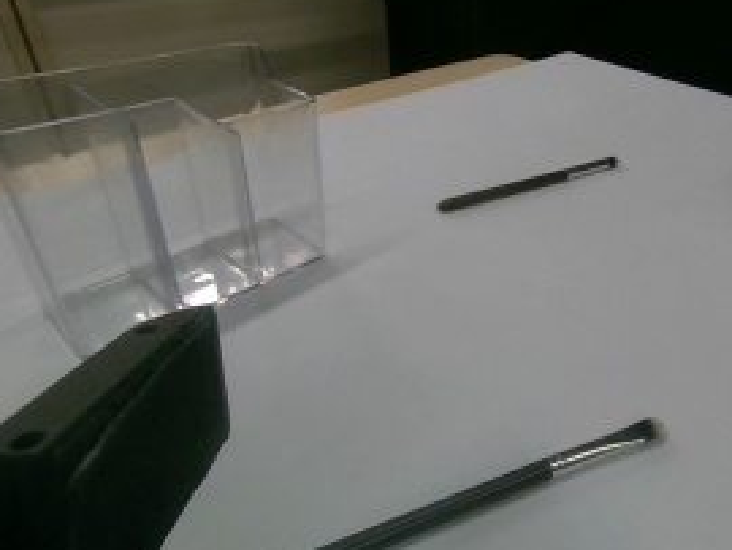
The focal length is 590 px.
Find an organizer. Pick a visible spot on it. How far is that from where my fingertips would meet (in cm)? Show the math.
Where the fingertips would meet: at (495, 325), depth ≈ 11.4 cm
Organizer: at (155, 153), depth ≈ 22.5 cm
Forward = object depth − fingertip depth = 22.5 − 11.4 = 11.1 cm
Right of the fingertips ≈ -12.1 cm
Down from the fingertips ≈ -5.9 cm
Total distance = √(forward² + right² + down²) = √(11.1² + (-12.1)² + (-5.9)²) = 17.4 cm
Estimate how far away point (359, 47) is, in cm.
182.6
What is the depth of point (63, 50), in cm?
124.1
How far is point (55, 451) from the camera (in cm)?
5.4
